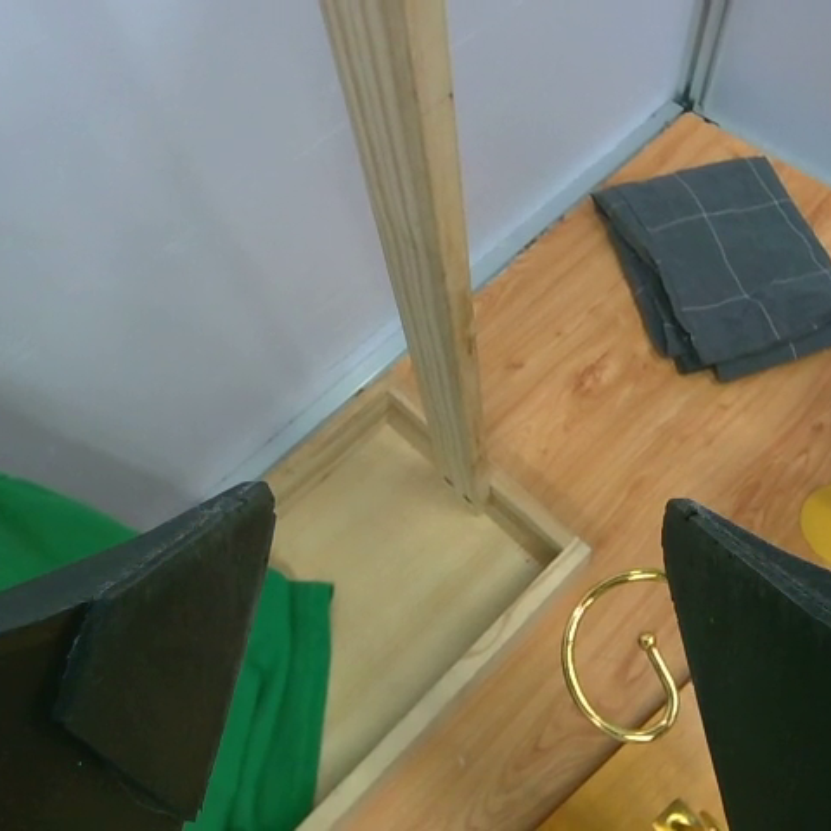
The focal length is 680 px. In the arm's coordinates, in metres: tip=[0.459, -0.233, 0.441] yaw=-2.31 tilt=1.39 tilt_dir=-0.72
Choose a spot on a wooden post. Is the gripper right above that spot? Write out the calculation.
Wooden post: pixel (388, 42)
Spot straight below the gripper: (523, 721)
Error right in the picture ~ -0.025 m
Error up in the picture ~ 0.148 m
Picture right, in the arm's axes = (cos(yaw), sin(yaw)) = (cos(-2.31), sin(-2.31)) = (-0.674, -0.739)
Picture up, in the arm's axes = (-sin(yaw), cos(yaw)) = (0.739, -0.674)
Move = error right * picture right + error up * picture up = -0.025 * (-0.674, -0.739) + 0.148 * (0.739, -0.674) = (0.126, -0.081) m
New position = tip + move = (0.459, -0.233) + (0.126, -0.081) = (0.585, -0.314) m
Length of the move = sqrt(0.126**2 + (-0.081)**2) = 0.150 m
Lined up (within 0.02 m)? 0.150 >= 0.02, so no
